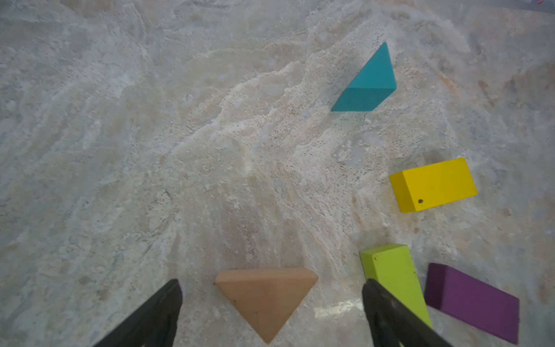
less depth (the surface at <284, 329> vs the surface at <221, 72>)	the surface at <284, 329>
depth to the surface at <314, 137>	16.0 cm
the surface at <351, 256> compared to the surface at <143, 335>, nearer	the surface at <143, 335>
